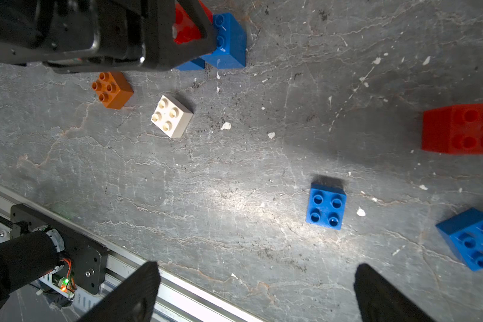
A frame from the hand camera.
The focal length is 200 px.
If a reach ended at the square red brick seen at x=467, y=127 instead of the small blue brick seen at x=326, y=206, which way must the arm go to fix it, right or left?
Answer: Left.
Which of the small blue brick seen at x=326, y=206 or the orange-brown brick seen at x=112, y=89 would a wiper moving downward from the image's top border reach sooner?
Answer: The orange-brown brick.
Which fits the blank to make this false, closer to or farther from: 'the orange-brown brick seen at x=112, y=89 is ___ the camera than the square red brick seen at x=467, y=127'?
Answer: Closer to.
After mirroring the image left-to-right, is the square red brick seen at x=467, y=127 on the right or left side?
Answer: Left.
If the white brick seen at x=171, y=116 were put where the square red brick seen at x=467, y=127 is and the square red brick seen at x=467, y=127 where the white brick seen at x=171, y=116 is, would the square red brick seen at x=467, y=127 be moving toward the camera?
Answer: No.
